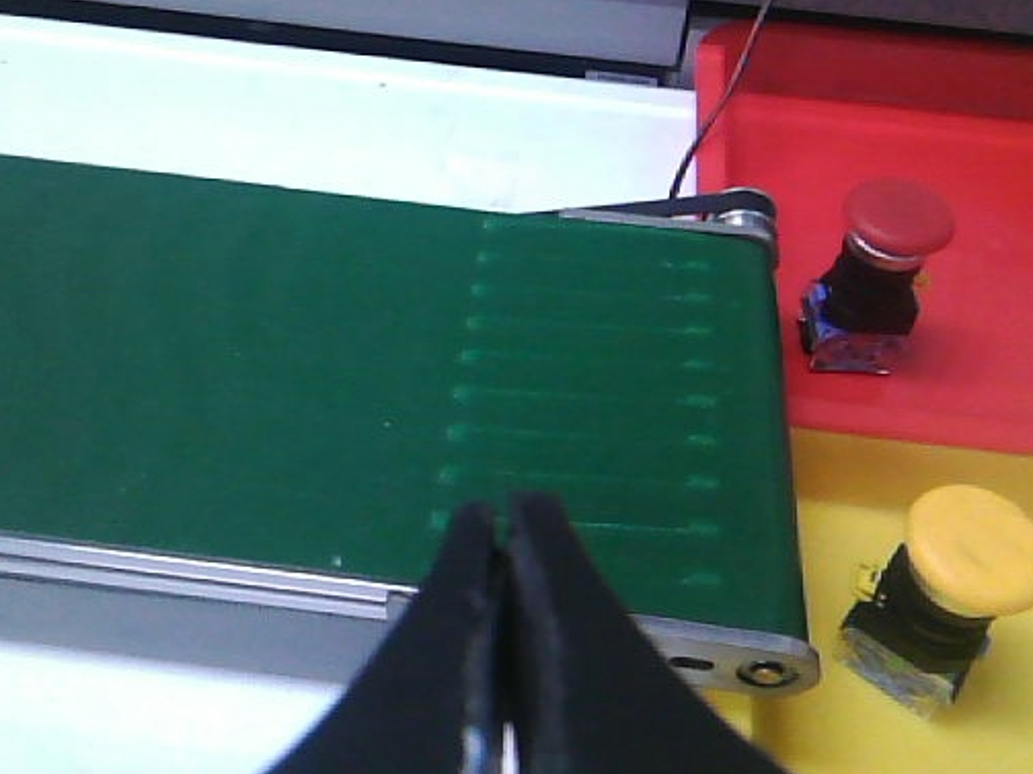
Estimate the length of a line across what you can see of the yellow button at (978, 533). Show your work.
Actual size ≈ 3.6 cm
Edges: (978, 487), (978, 616)
Size in the image = 616 - 487 = 129 px
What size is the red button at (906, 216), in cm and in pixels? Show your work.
Actual size ≈ 3.6 cm
Edges: (847, 216), (951, 216)
Size in the image = 951 - 847 = 104 px
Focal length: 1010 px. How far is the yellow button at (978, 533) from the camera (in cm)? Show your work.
Depth = focal length × actual size / size in the image = 1010 × 3.6 / 129 = 28.2 cm
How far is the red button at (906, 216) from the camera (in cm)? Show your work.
Depth = focal length × actual size / size in the image = 1010 × 3.6 / 104 = 35.0 cm
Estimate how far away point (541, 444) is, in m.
0.299
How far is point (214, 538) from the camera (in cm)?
27.5
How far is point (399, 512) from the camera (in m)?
0.282
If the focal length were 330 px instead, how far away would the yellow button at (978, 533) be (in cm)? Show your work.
Depth = focal length × actual size / size in the image = 330 × 3.6 / 129 = 9.2 cm
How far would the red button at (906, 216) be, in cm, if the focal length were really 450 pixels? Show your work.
Depth = focal length × actual size / size in the image = 450 × 3.6 / 104 = 15.6 cm
